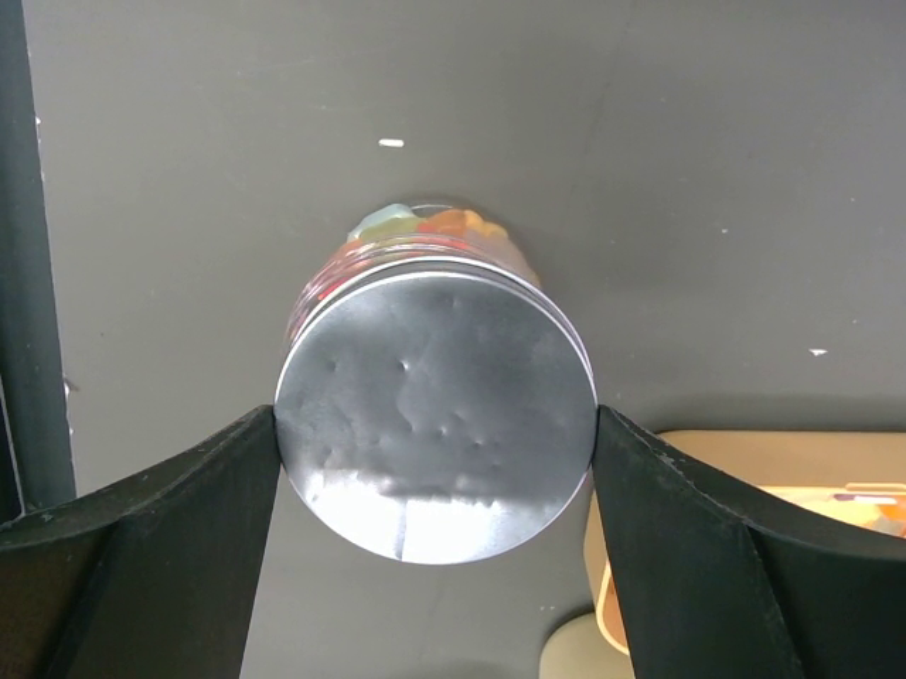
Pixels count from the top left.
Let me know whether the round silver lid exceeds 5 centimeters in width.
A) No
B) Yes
B) Yes
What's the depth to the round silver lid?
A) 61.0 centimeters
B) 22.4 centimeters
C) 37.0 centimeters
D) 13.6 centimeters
D) 13.6 centimeters
